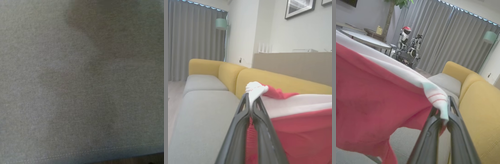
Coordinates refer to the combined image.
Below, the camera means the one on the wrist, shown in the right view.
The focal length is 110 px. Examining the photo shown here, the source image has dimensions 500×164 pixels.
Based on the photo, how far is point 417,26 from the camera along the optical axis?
11.933ft

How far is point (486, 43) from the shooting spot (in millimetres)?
2985

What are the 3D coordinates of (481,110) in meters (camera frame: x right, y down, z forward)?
(0.293, 0.135, 0.470)

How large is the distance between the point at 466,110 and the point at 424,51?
124.99 inches

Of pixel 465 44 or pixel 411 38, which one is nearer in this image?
pixel 465 44

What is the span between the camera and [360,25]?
284.7cm

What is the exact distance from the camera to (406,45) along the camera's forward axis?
3.59m

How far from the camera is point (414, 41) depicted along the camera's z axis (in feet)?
11.05

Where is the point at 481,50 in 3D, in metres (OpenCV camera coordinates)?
(1.849, -0.944, 3.052)

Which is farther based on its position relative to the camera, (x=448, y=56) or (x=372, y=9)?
(x=448, y=56)

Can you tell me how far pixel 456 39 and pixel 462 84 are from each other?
1568 mm

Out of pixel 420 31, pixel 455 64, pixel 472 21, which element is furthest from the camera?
pixel 420 31

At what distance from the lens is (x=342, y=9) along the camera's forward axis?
243.8 cm

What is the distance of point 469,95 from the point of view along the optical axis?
929mm

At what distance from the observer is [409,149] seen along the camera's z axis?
0.47 m

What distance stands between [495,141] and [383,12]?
3654 millimetres

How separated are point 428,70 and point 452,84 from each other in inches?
77.95
